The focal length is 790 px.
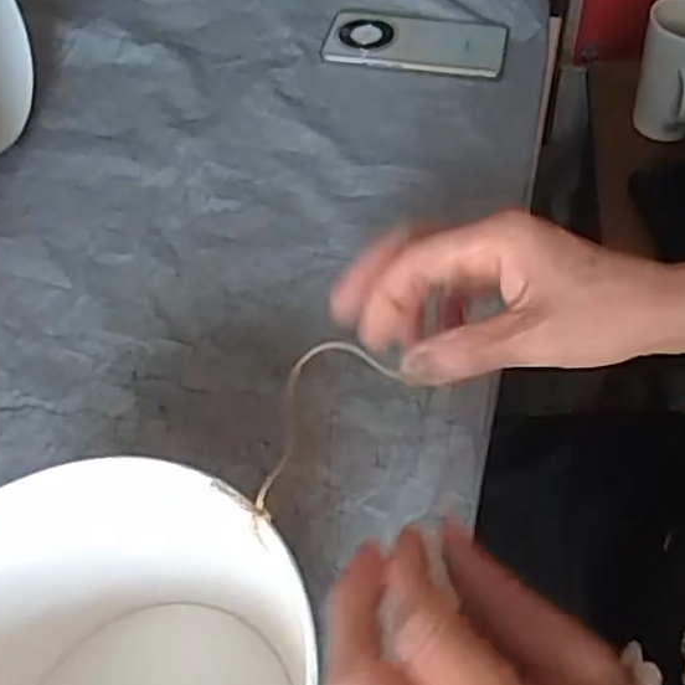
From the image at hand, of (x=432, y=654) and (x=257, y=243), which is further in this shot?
(x=257, y=243)

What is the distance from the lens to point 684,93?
0.771 m

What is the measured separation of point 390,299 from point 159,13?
1.624 feet

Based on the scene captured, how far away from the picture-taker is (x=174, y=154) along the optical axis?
2.011ft

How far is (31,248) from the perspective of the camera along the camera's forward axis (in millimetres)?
572

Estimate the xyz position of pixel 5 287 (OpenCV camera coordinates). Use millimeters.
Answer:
(-226, -42, 555)

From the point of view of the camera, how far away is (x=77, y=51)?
687 millimetres

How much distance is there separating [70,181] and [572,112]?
94.5 centimetres

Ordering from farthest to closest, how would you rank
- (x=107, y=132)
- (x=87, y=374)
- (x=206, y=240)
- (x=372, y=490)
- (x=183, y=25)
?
(x=183, y=25)
(x=107, y=132)
(x=206, y=240)
(x=87, y=374)
(x=372, y=490)

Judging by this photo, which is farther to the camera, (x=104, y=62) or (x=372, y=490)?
(x=104, y=62)

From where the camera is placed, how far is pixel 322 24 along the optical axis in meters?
0.704

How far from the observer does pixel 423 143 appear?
61.0 cm

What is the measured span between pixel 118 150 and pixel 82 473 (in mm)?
361

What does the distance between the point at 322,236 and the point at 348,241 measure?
0.063 feet

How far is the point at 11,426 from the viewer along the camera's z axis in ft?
1.619

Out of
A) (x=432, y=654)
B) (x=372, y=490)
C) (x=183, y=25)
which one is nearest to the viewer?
(x=432, y=654)

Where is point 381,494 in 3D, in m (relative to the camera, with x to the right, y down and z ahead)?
(0.024, 0.081, 0.456)

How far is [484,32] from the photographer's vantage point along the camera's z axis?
687 millimetres

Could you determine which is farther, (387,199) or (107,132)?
(107,132)

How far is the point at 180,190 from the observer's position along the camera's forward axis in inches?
23.37

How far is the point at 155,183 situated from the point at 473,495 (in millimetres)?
334

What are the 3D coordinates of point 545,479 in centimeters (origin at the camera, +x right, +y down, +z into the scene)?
(13.2, 8.5, 51.2)

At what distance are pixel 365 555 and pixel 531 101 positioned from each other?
472 mm
